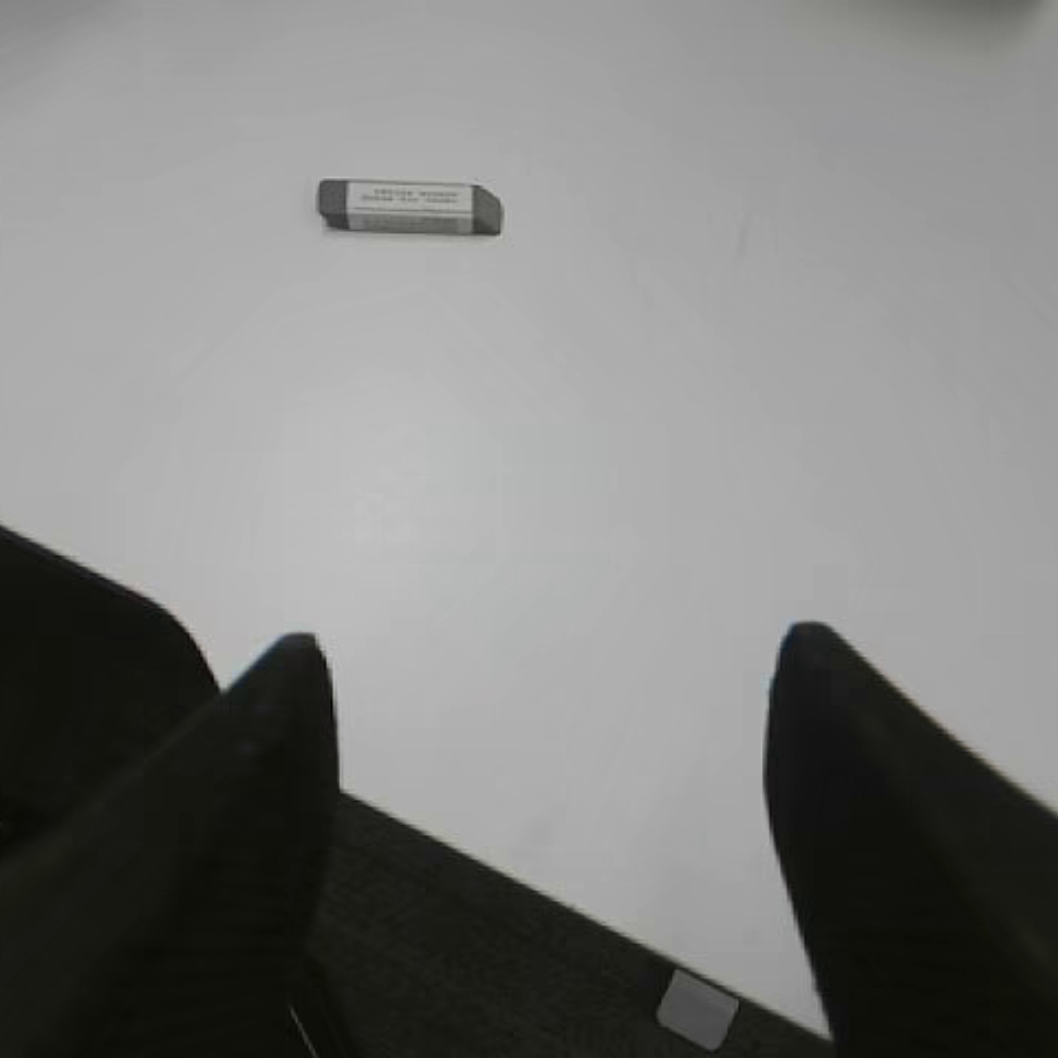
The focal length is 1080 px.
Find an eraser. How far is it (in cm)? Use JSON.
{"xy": [353, 203], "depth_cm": 37.7}
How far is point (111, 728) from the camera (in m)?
0.988
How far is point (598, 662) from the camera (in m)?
0.327
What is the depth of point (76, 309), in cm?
36.3
